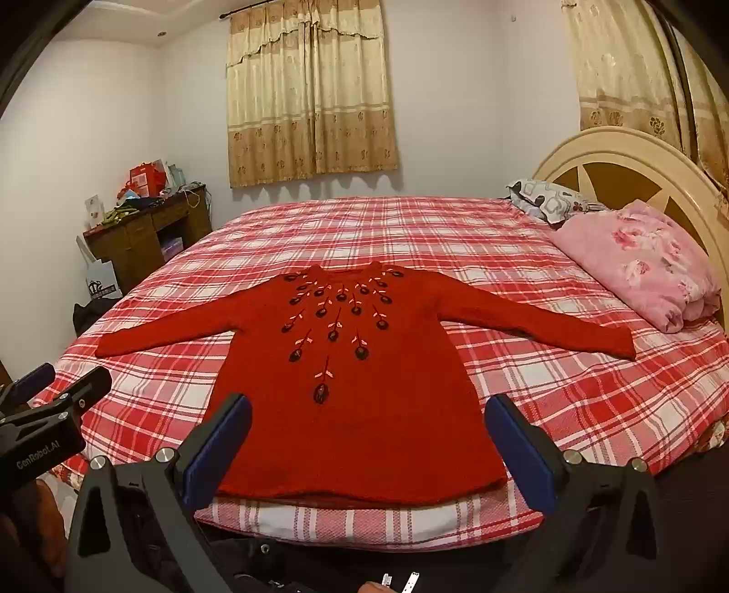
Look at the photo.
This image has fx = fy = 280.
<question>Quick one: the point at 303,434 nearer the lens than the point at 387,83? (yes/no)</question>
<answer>yes</answer>
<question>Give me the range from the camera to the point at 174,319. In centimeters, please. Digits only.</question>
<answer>51</answer>
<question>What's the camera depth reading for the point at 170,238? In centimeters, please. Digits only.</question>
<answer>192</answer>
